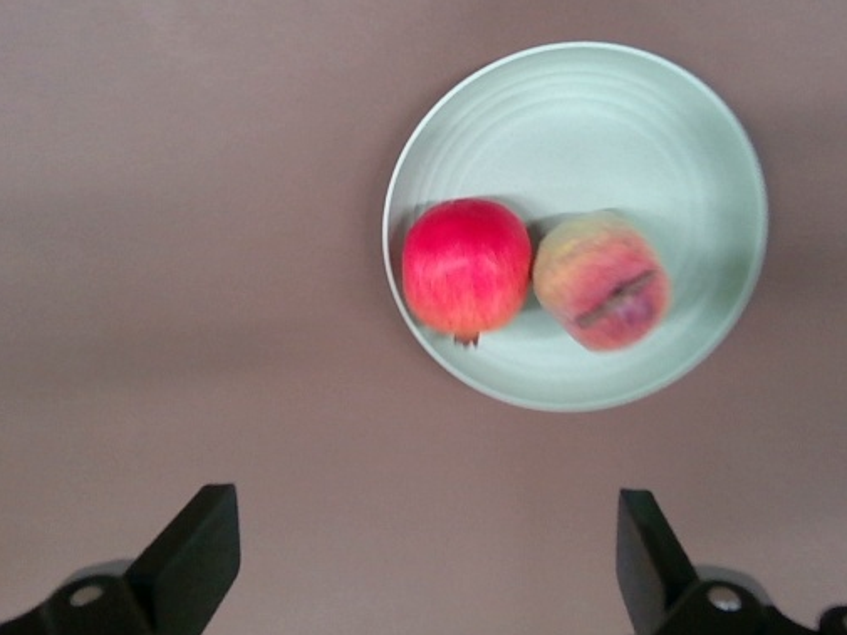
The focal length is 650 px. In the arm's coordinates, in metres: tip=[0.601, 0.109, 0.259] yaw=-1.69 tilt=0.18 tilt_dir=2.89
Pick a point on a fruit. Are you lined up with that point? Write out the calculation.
Fruit: at (467, 252)
Spot straight below the gripper: (462, 273)
Error right in the picture ≈ 0.003 m
Error up in the picture ≈ 0.011 m
Picture right, in the arm's axes = (cos(yaw), sin(yaw)) = (cos(-1.69), sin(-1.69)) = (-0.119, -0.993)
Picture up, in the arm's axes = (-sin(yaw), cos(yaw)) = (0.993, -0.119)
Move = error right · picture right + error up · picture up = 0.003 · (-0.119, -0.993) + 0.011 · (0.993, -0.119) = (0.011, -0.004) m
Target = tip + move = (0.601, 0.109) + (0.011, -0.004) = (0.612, 0.105) m
Distance to move = √(0.011² + (-0.004)²) = 0.012 m
Lined up (within 0.02 m)? 0.012 < 0.02, so yes
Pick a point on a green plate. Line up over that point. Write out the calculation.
Green plate: at (557, 131)
Spot straight below the gripper: (462, 273)
Error right in the picture ≈ 0.055 m
Error up in the picture ≈ 0.070 m
Picture right, in the arm's axes = (cos(yaw), sin(yaw)) = (cos(-1.69), sin(-1.69)) = (-0.119, -0.993)
Picture up, in the arm's axes = (-sin(yaw), cos(yaw)) = (0.993, -0.119)
Move = error right · picture right + error up · picture up = 0.055 · (-0.119, -0.993) + 0.070 · (0.993, -0.119) = (0.063, -0.063) m
Target = tip + move = (0.601, 0.109) + (0.063, -0.063) = (0.664, 0.046) m
Distance to move = √(0.063² + (-0.063)²) = 0.089 m
Lined up already (within 0.02 m)? 0.089 ≥ 0.02, so no
